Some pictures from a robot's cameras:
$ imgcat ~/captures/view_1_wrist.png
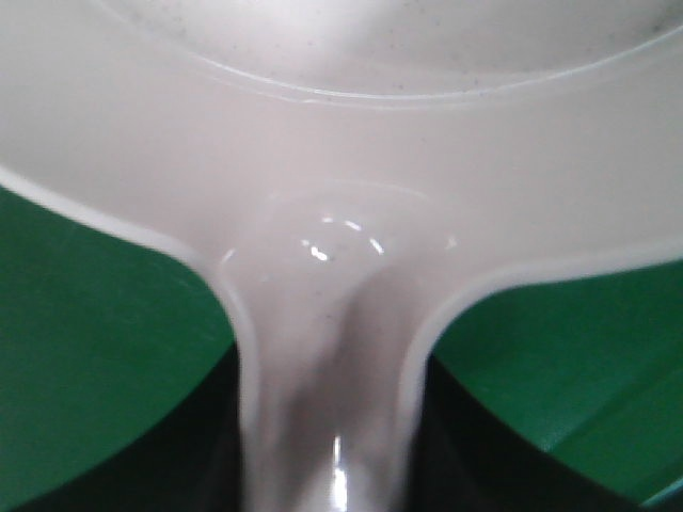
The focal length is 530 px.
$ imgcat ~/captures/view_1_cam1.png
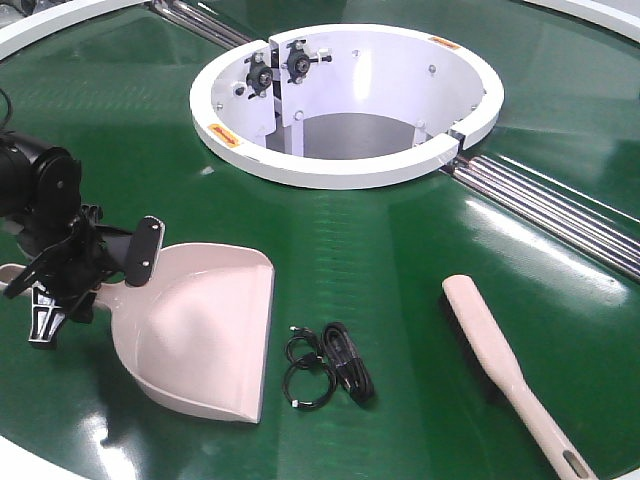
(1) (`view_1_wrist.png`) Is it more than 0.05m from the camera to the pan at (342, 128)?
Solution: yes
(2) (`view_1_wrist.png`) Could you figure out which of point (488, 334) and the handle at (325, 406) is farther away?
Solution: point (488, 334)
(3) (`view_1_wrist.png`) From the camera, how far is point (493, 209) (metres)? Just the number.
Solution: 0.110
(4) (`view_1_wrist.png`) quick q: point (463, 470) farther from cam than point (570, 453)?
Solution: no
